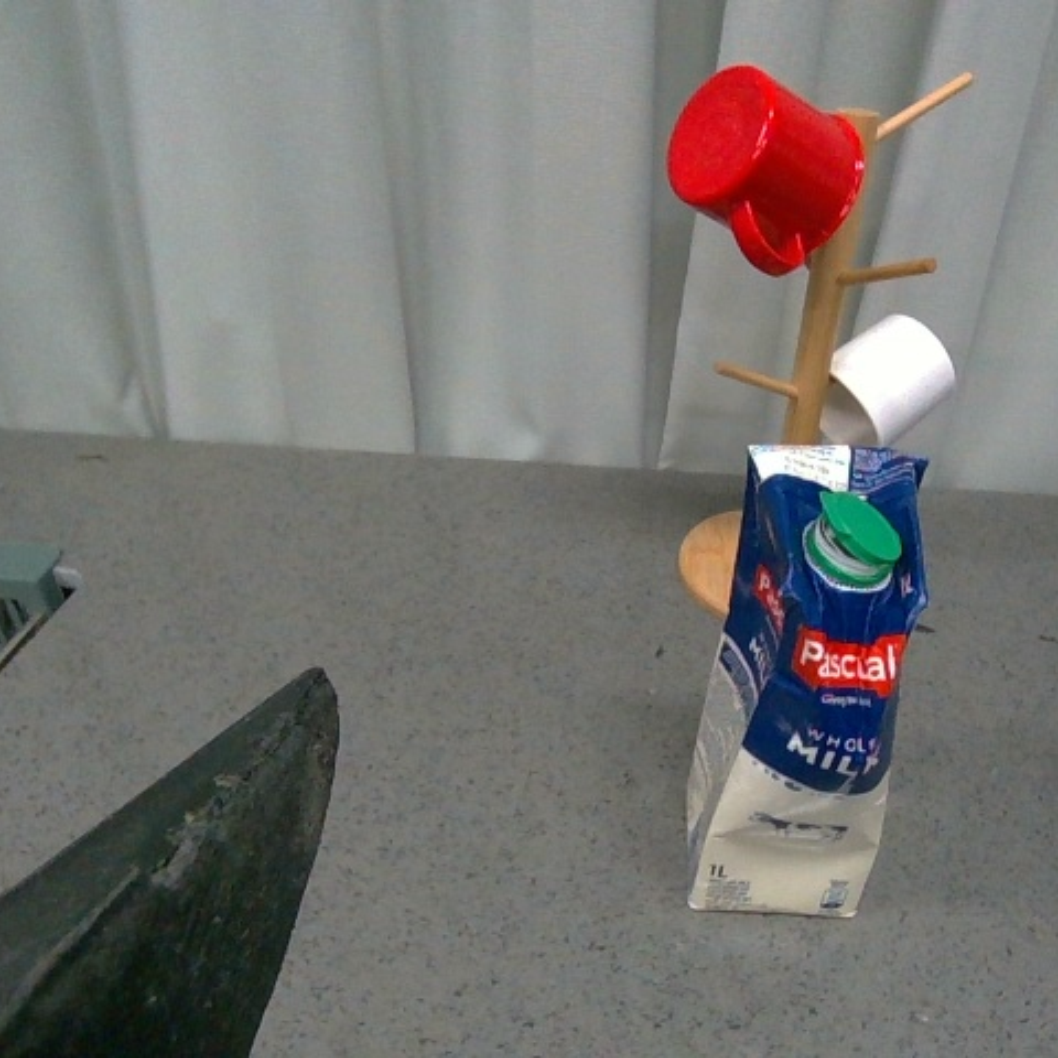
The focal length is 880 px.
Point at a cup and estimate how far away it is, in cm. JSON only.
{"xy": [765, 164], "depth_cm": 39.3}
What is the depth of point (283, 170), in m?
0.601
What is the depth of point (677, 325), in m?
0.662
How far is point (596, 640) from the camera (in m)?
0.535
